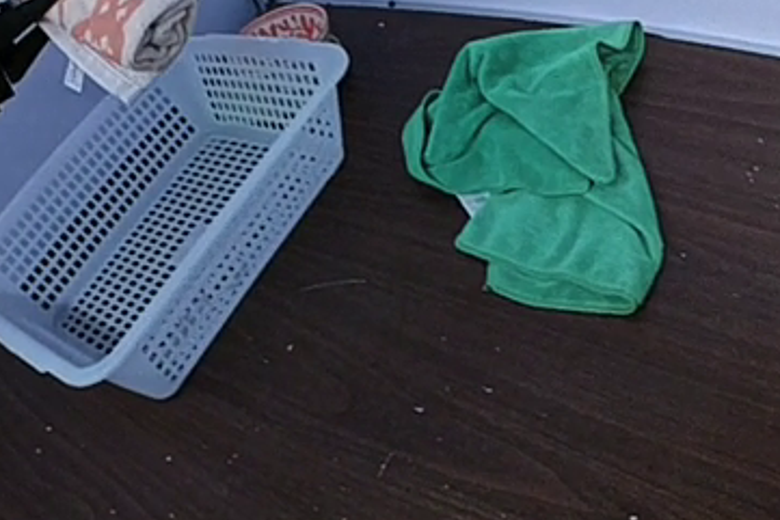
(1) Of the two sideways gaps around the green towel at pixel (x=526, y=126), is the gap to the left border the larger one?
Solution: Yes
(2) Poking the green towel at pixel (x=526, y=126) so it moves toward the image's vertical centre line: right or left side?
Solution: Right
